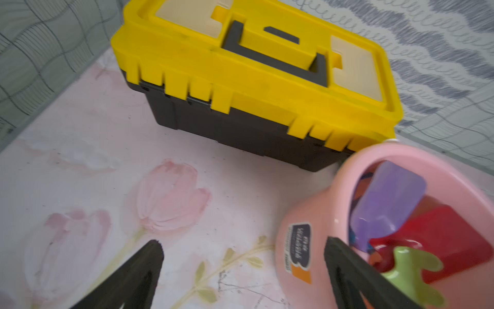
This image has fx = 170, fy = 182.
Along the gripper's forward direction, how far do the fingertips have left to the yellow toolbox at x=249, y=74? 13.6cm
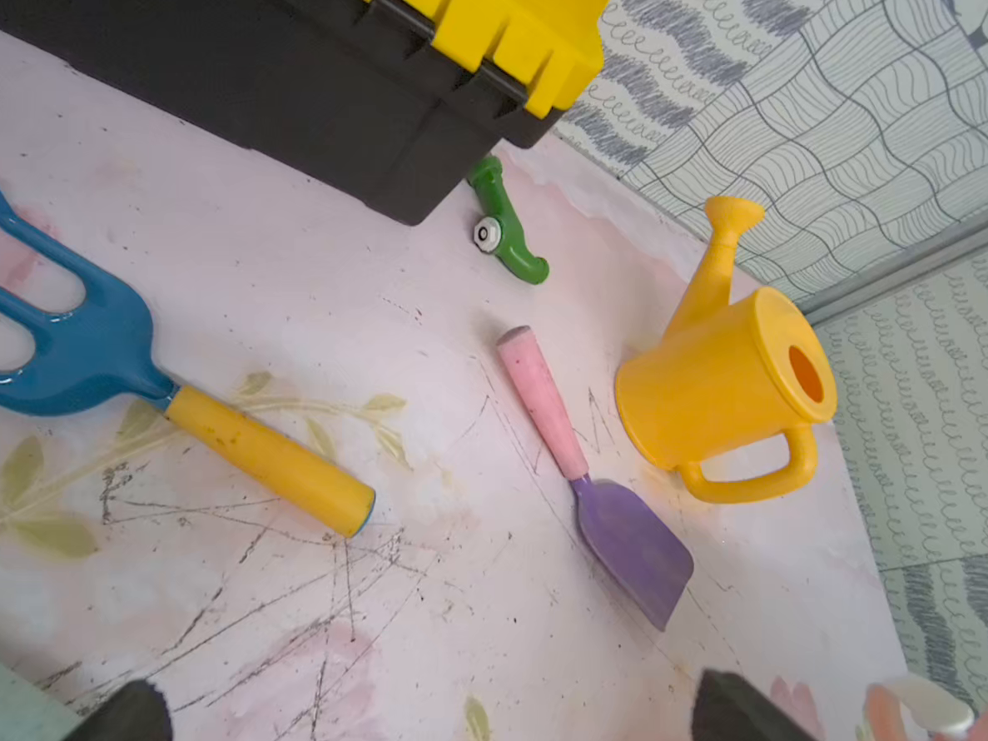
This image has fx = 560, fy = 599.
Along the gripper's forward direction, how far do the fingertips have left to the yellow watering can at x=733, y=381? 27.9cm
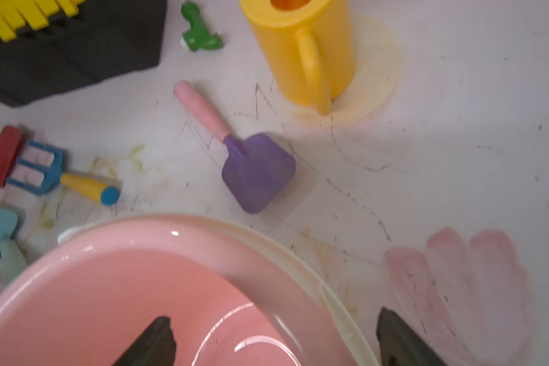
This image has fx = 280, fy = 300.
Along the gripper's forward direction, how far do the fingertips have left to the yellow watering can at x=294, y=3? 21.6cm
